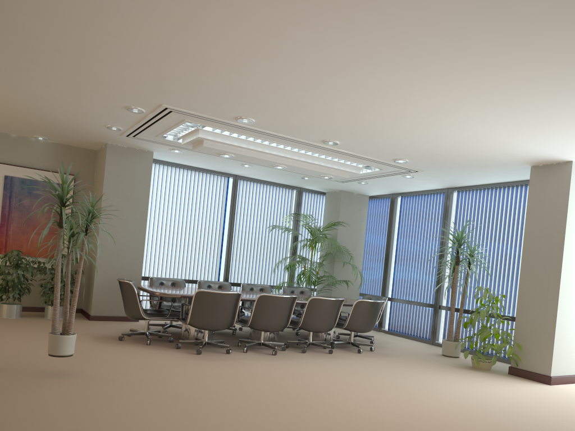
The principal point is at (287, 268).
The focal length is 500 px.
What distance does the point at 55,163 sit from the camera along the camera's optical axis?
29.0 feet

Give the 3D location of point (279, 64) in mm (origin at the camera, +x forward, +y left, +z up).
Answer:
(4404, 67, 1810)

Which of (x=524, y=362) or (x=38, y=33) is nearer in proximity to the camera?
(x=38, y=33)

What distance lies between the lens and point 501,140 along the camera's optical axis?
19.8ft

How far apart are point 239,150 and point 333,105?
2.38 metres

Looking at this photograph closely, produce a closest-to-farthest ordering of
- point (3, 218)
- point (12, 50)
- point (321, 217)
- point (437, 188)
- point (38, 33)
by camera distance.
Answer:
point (38, 33) → point (12, 50) → point (3, 218) → point (437, 188) → point (321, 217)

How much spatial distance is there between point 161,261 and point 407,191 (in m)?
5.26

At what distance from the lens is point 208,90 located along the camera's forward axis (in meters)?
5.27

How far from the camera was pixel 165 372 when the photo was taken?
531 centimetres

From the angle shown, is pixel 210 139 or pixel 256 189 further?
pixel 256 189

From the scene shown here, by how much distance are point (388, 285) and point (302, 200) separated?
9.02ft

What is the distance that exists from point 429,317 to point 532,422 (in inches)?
201

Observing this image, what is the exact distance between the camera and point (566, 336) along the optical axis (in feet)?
22.4

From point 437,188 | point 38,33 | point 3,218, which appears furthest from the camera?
point 437,188

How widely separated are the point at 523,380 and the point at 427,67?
471 centimetres

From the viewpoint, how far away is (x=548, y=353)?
6744 millimetres

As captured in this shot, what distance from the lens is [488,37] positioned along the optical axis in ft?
11.6

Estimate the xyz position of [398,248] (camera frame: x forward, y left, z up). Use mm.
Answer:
(10741, -2406, 430)

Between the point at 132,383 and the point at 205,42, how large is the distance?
315 centimetres

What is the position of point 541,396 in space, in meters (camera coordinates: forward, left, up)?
(5.93, -3.04, -1.54)

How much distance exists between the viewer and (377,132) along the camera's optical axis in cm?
624

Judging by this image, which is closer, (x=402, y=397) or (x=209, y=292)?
(x=402, y=397)

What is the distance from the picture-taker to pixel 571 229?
6742mm
